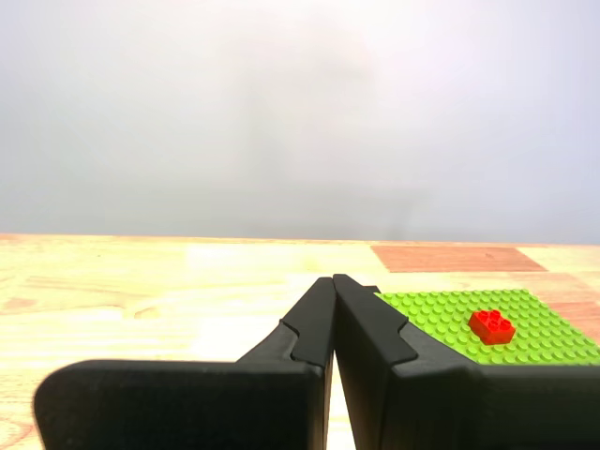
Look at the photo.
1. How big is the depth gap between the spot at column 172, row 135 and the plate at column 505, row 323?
The difference in camera distance, the spot at column 172, row 135 minus the plate at column 505, row 323, is 55.3 centimetres.
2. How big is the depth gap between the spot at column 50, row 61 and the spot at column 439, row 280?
The difference in camera distance, the spot at column 50, row 61 minus the spot at column 439, row 280, is 31.5 centimetres.
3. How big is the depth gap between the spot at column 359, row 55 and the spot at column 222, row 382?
The difference in camera distance, the spot at column 359, row 55 minus the spot at column 222, row 382, is 93.3 centimetres.
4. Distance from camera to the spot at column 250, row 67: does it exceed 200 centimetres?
No.
